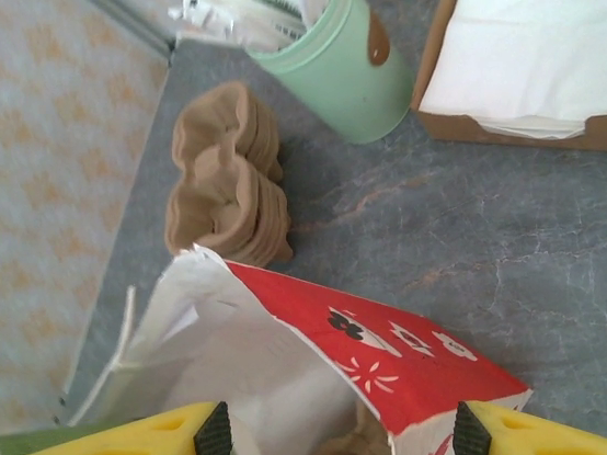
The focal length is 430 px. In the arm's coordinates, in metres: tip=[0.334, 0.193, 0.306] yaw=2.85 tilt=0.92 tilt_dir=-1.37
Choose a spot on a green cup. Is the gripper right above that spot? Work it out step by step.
Green cup: at (343, 70)
Where the gripper would land: (419, 415)
Gap right in the image ≈ -0.105 m
Gap up in the image ≈ 0.280 m
Image right, in the arm's axes = (cos(yaw), sin(yaw)) = (cos(2.85), sin(2.85)) = (-0.958, 0.287)
Image up, in the arm's axes = (-sin(yaw), cos(yaw)) = (-0.287, -0.958)
Move = gap right × image right + gap up × image up = -0.105 × (-0.958, 0.287) + 0.280 × (-0.287, -0.958) = (0.020, -0.298) m
New position = tip + move = (0.334, 0.193) + (0.020, -0.298) = (0.354, -0.105) m
Length of the move = √(0.020² + (-0.298)²) = 0.299 m
Lined up (within 0.02 m)? 0.299 ≥ 0.02, so no
